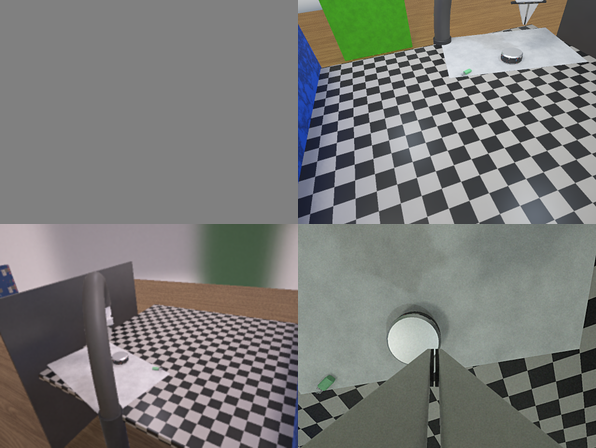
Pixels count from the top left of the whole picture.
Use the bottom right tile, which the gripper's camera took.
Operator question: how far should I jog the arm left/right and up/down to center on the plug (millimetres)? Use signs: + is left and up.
211, -122
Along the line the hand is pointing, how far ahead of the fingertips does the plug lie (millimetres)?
122
